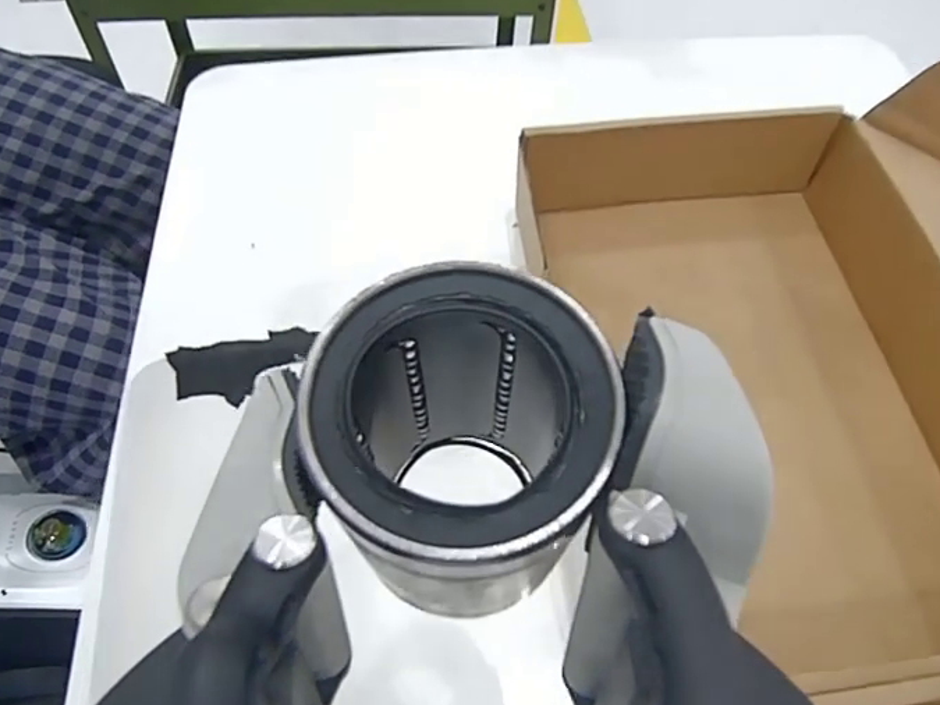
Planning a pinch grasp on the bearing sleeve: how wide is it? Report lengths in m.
Around 0.052 m.
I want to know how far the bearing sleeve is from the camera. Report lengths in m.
Around 0.097 m.
